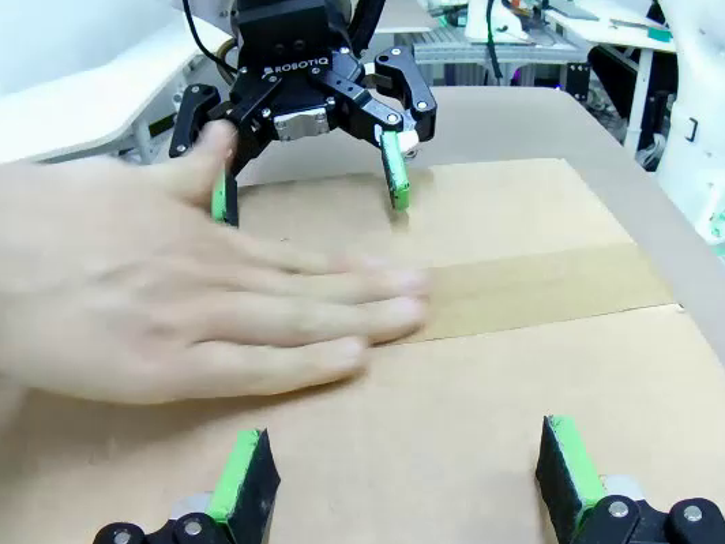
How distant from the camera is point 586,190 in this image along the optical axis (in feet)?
0.867

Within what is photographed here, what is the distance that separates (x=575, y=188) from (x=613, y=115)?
2.631m

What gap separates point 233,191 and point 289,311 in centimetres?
10.4

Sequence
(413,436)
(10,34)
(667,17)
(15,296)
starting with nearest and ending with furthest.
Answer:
1. (15,296)
2. (413,436)
3. (667,17)
4. (10,34)

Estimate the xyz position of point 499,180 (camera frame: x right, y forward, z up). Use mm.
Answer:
(79, 277, 54)

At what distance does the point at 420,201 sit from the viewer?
10.56 inches

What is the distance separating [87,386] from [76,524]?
0.163 ft

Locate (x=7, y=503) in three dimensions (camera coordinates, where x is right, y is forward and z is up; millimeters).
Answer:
(-132, 134, -82)

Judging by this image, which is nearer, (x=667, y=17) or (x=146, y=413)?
(x=146, y=413)

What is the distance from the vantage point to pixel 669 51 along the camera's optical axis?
1.409 m

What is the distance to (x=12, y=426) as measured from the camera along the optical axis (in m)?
0.160

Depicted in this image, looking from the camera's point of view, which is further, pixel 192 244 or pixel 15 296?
pixel 192 244

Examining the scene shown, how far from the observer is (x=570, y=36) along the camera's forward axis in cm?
156.0

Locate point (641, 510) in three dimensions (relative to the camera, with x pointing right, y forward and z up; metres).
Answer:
(0.061, 0.087, -0.052)

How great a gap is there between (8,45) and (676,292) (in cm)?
215.4

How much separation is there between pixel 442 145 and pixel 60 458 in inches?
20.12

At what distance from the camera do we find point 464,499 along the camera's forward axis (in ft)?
0.439

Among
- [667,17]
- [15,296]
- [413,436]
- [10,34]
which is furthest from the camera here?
[10,34]

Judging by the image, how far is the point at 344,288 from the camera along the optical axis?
0.192 metres

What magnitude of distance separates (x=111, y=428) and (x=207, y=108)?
182 mm

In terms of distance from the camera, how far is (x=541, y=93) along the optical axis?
70.2cm

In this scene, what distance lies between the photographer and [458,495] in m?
0.135

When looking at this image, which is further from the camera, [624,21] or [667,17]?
[624,21]
